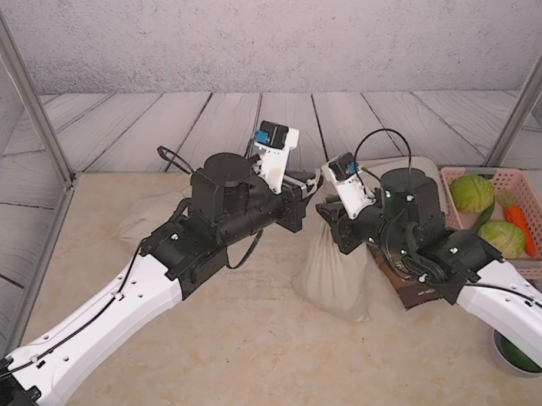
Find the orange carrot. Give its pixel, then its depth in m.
(514, 214), 1.104 m
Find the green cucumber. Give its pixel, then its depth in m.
(485, 215), 1.117 m
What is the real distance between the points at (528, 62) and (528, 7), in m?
0.139
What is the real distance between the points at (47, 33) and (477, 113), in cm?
104.0
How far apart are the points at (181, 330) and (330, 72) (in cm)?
67.3
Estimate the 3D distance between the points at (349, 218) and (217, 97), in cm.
56.8
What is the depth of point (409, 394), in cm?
85.3
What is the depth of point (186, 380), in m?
0.874
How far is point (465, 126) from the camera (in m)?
1.166
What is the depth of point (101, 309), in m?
0.463
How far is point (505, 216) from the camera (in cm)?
111.7
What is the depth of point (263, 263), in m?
1.048
